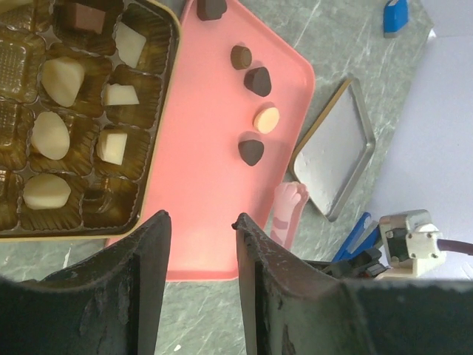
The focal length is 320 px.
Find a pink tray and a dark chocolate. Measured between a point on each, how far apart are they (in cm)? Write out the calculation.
Pink tray: at (206, 188), depth ≈ 37.6 cm
Dark chocolate: at (250, 147), depth ≈ 38.6 cm
Gap across the image ≈ 7.1 cm
Depth gap = 38.6 − 37.6 = 1.0 cm
Total distance = √(gap across the image² + depth gap²) = √(7.1² + 1.0²) = 7.2 cm
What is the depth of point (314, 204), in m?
0.541
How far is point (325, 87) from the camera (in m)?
0.473
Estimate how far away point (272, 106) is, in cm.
40.5
